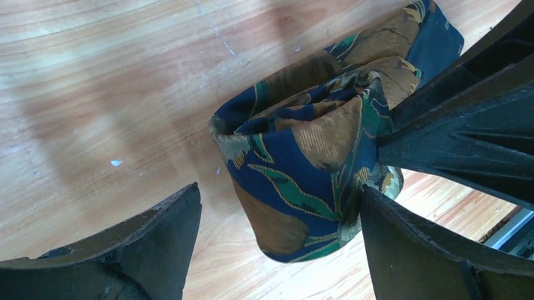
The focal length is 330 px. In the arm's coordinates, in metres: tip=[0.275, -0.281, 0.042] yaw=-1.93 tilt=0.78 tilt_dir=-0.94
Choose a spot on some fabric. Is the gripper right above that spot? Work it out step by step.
Fabric: pixel (298, 130)
Spot straight below the gripper: (280, 191)
Gap right in the picture ≈ -0.004 m
Gap up in the picture ≈ 0.033 m
Picture right, in the arm's axes = (cos(yaw), sin(yaw)) = (cos(-1.93), sin(-1.93)) = (-0.352, -0.936)
Picture up, in the arm's axes = (-sin(yaw), cos(yaw)) = (0.936, -0.352)
Move = gap right · picture right + gap up · picture up = -0.004 · (-0.352, -0.936) + 0.033 · (0.936, -0.352) = (0.032, -0.008) m
New position = tip + move = (0.275, -0.281) + (0.032, -0.008) = (0.307, -0.289) m
Distance to move = √(0.032² + (-0.008)²) = 0.033 m
Lined up (within 0.02 m)? 0.033 ≥ 0.02, so no
